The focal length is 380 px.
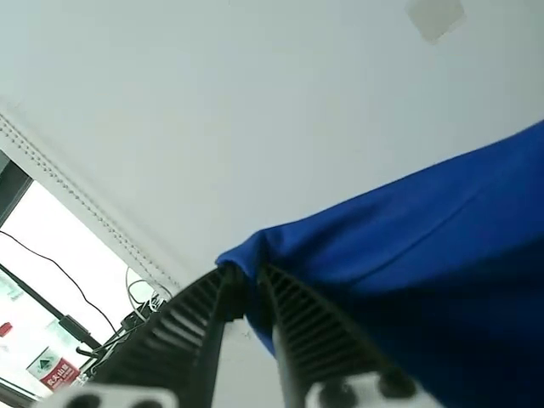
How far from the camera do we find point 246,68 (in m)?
0.564

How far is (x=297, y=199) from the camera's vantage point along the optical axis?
24.45 inches

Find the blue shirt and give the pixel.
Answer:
(408, 271)

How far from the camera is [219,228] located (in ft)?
2.080

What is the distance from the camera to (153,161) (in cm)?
60.3

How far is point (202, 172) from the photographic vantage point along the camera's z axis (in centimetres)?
60.9

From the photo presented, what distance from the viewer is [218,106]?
1.903 feet

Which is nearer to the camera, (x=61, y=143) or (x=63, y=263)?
(x=61, y=143)

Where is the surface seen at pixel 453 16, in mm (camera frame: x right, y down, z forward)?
(250, -257, 526)

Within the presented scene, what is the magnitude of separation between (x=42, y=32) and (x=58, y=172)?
20.2cm

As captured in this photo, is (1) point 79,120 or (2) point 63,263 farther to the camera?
(2) point 63,263

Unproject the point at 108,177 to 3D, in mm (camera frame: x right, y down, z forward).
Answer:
(-257, -44, 609)

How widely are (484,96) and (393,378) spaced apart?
0.589 meters

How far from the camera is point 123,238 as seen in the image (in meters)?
0.634

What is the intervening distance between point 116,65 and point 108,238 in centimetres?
27.0

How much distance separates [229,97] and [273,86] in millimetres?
68

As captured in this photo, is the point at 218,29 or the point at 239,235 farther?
the point at 239,235

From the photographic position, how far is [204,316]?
0.330ft
